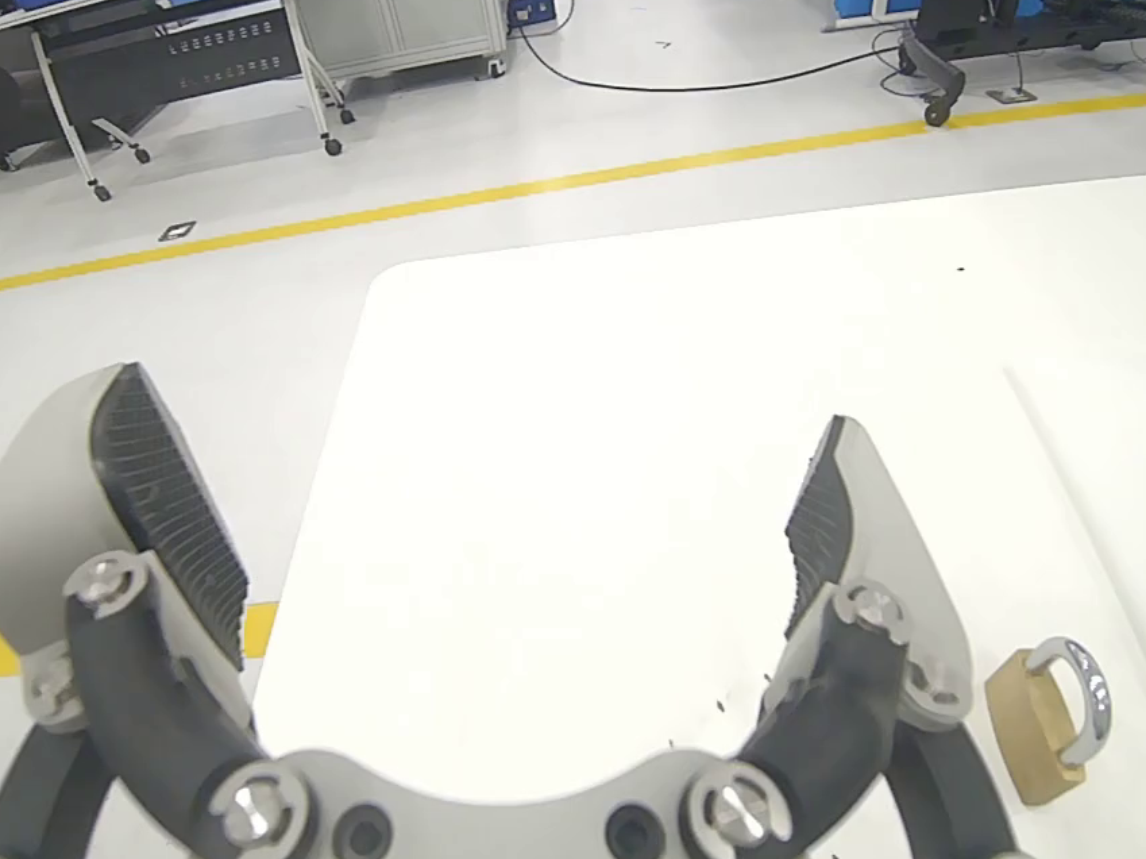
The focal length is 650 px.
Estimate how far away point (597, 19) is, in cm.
370.2
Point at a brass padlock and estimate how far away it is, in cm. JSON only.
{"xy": [1045, 754], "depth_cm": 20.6}
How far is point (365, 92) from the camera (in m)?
3.262
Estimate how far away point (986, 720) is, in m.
0.237
